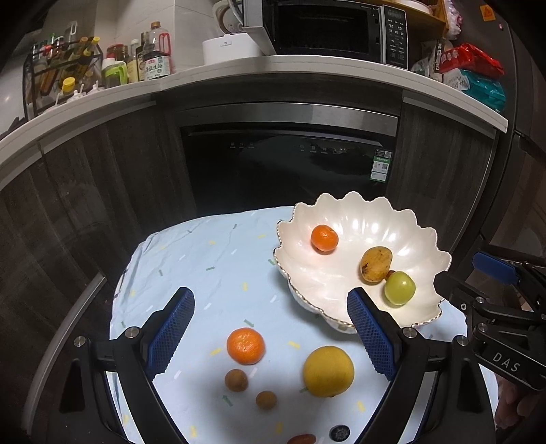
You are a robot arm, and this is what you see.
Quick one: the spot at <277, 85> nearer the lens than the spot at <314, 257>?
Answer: No.
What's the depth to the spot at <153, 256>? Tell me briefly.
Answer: 0.349m or so.
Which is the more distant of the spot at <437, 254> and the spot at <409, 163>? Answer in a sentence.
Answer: The spot at <409, 163> sits farther back.
